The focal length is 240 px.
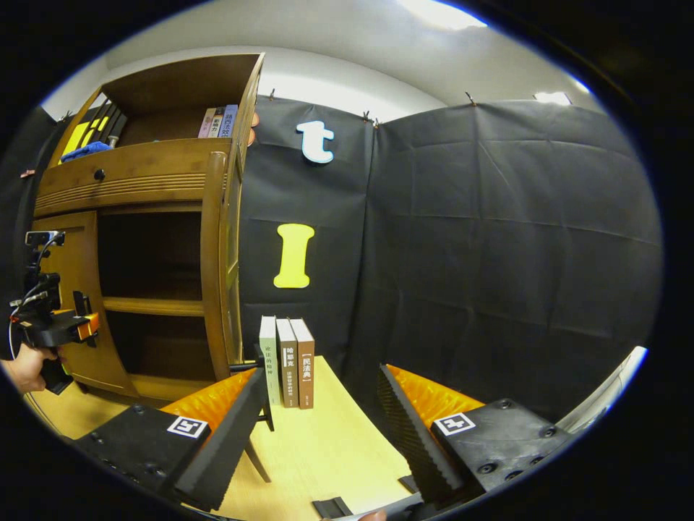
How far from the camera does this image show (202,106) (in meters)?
0.540

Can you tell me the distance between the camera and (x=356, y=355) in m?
1.273

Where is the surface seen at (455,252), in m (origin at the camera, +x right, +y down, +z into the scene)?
(0.427, -0.039, 0.843)

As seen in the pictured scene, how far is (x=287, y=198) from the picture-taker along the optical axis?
98.9 cm

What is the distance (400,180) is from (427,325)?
77.4 centimetres

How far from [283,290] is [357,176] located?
0.771m

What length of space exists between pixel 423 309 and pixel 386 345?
324 mm

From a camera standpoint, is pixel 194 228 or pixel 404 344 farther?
pixel 404 344

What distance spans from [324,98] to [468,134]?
2.740 ft

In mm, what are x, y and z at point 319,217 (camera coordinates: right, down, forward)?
(-131, -235, 1089)

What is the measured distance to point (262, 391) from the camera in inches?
4.89

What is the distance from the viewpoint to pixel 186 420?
5.5cm

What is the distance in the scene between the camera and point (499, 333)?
2.208ft

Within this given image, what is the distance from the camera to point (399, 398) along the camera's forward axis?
9.8cm

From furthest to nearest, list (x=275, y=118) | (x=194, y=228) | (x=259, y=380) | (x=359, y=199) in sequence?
(x=359, y=199) > (x=275, y=118) > (x=194, y=228) > (x=259, y=380)

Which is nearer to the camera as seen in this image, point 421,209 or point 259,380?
point 259,380

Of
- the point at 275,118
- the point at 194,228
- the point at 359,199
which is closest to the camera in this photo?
the point at 194,228

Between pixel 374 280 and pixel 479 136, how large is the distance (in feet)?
3.041

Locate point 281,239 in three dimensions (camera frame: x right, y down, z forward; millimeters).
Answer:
(-292, -106, 1005)

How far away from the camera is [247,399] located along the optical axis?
9.5 cm

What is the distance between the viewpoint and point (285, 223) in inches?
39.51

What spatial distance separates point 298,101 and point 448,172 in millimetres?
873

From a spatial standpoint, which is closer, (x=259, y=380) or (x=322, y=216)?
(x=259, y=380)
